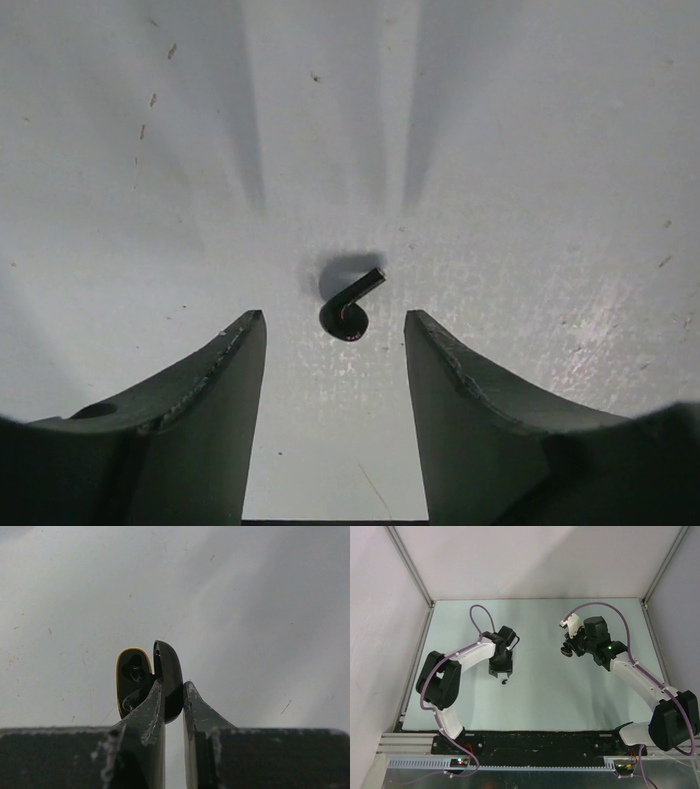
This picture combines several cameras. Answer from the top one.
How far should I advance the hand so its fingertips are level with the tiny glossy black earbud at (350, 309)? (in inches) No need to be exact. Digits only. 1
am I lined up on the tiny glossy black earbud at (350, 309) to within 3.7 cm yep
